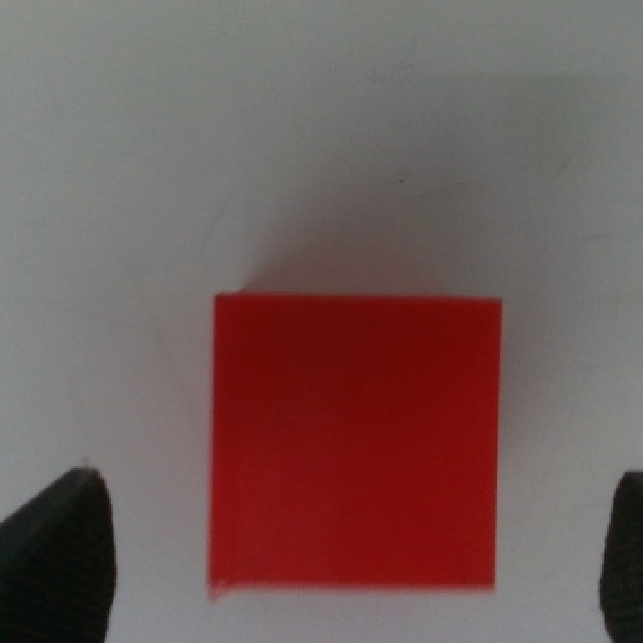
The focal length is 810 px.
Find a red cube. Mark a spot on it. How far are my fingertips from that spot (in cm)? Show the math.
Where the fingertips would meet: at (357, 535), depth ≈ 11.9 cm
Red cube: at (356, 443), depth ≈ 14.4 cm
Ahead = object depth − fingertip depth = 14.4 − 11.9 = 2.5 cm
Right of the fingertips ≈ 0.1 cm
Down from the fingertips ≈ -0.9 cm
Total distance = √(ahead² + right² + down²) = √(2.5² + 0.1² + (-0.9)²) = 2.7 cm
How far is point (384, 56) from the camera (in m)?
0.178
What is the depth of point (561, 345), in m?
0.183
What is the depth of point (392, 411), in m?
0.144
